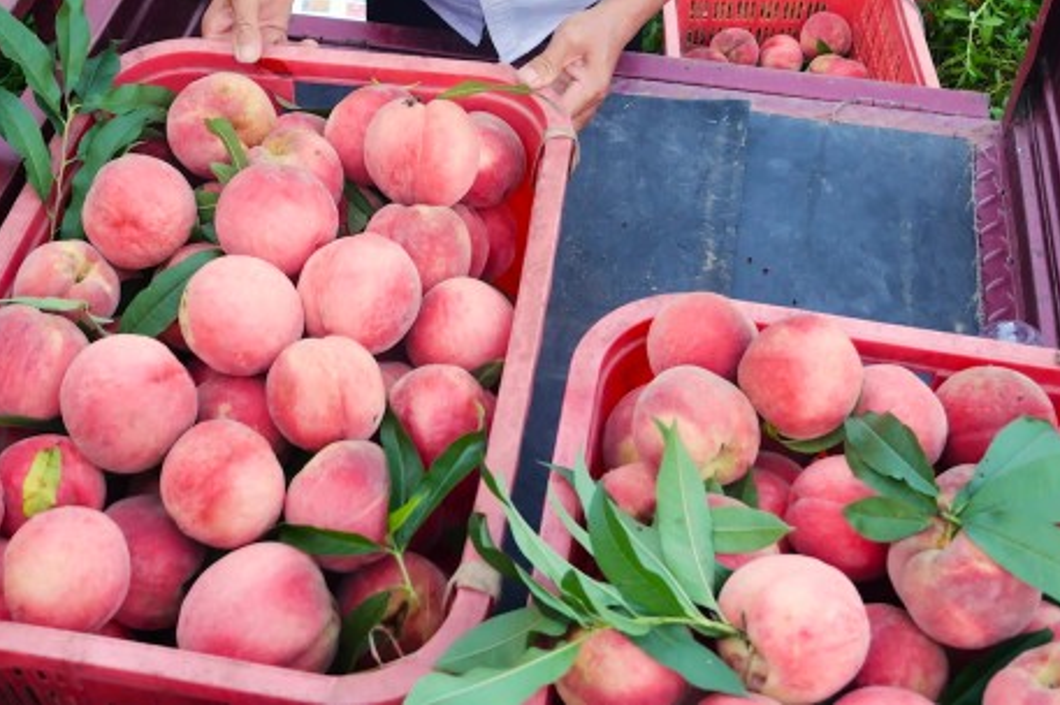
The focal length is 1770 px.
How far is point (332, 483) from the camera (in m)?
1.084
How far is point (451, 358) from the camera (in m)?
1.189
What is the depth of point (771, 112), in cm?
163.4
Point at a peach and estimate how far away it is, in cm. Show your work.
Position in the image: (263, 611)
Edges: (186, 604), (337, 618)
Size in pixels = sqrt((337 - 186)^2 + (618 - 604)^2) = 152 px
True size: about 8.9 cm
Distance from the camera = focal length * true size / size in pixels = 1770 * 8.9 / 152 = 103.6 cm
